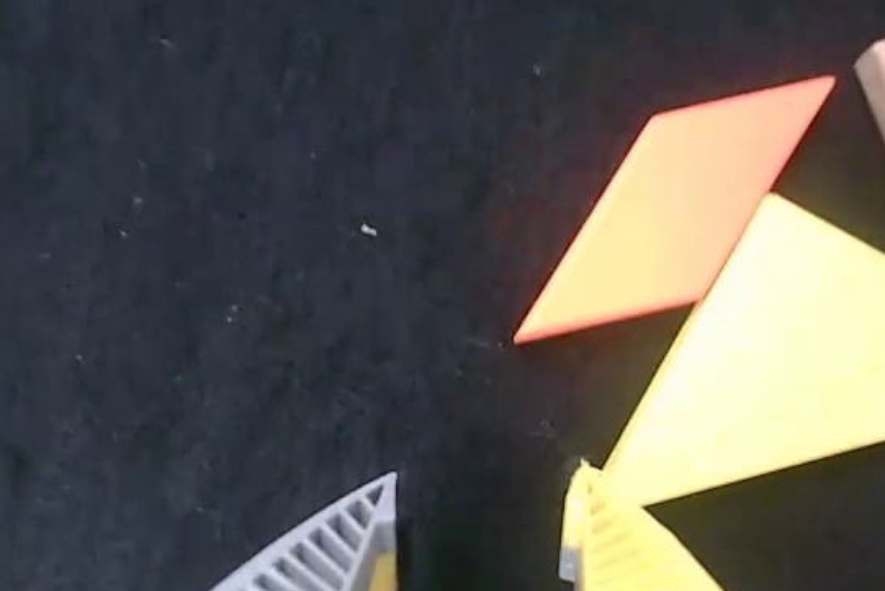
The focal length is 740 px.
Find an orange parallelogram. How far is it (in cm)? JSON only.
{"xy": [678, 205], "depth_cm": 13.9}
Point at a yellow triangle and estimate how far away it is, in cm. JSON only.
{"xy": [817, 362], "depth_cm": 13.5}
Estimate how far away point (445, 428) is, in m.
0.141
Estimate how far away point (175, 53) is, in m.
0.146
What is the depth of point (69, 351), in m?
0.143
